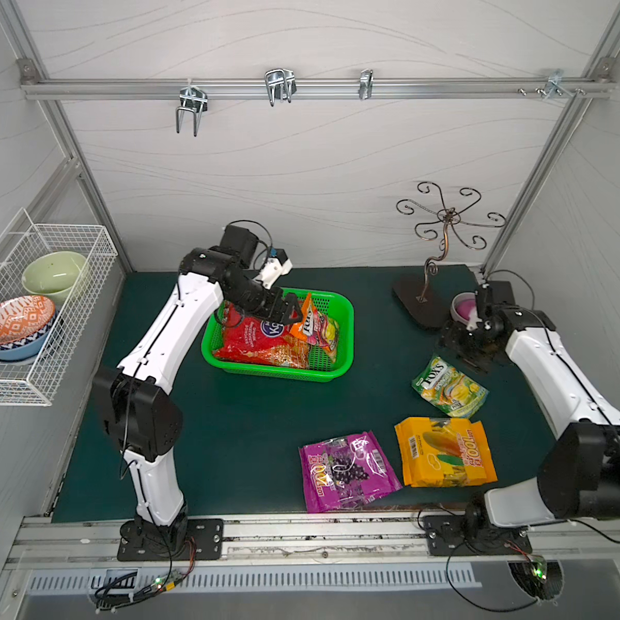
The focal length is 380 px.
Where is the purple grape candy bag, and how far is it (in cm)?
(347, 473), 78.5 cm
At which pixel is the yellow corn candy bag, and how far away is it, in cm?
(437, 451), 81.0 cm
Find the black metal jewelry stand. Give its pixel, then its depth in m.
(417, 294), 1.133 m
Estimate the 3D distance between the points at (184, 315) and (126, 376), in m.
0.110
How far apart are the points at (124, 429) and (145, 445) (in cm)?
3.6
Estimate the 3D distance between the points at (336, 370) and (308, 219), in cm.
48.0
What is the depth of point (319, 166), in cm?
100.0
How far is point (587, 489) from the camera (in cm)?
43.9
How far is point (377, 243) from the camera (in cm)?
121.6
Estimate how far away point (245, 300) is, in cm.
69.6
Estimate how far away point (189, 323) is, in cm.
53.5
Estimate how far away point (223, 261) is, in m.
0.589
